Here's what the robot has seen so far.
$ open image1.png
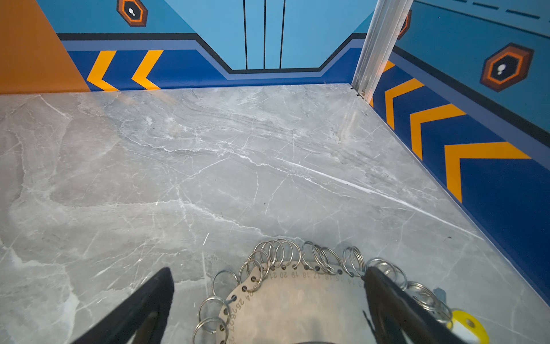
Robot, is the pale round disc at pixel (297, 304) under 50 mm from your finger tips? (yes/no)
no
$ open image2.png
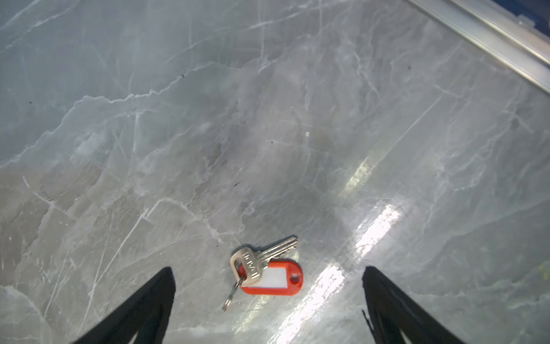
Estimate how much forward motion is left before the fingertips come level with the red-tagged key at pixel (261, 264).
The forward offset of the red-tagged key at pixel (261, 264) from the gripper's fingertips along the tool axis is 37 mm.
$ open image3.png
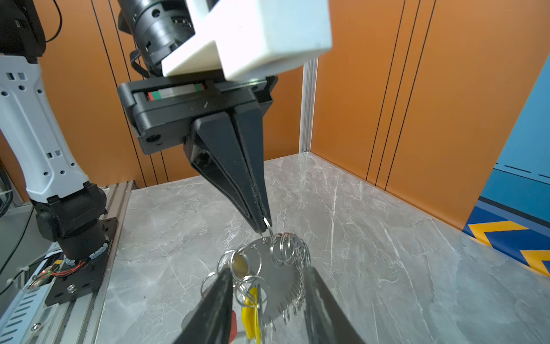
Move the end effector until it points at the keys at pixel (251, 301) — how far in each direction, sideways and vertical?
The end effector points straight at the keys at pixel (251, 301) after shifting 10 mm to the left and 50 mm down.
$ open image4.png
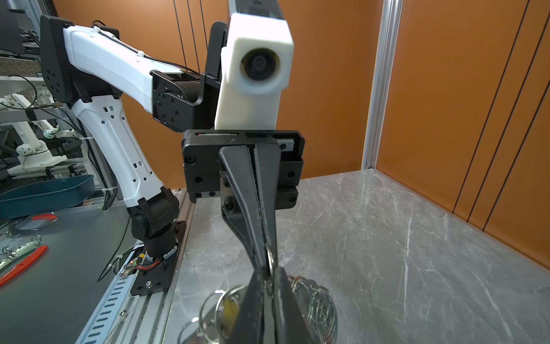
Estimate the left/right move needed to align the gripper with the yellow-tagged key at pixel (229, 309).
Laterally, the yellow-tagged key at pixel (229, 309) lies away from the gripper tips by 36 mm to the left.
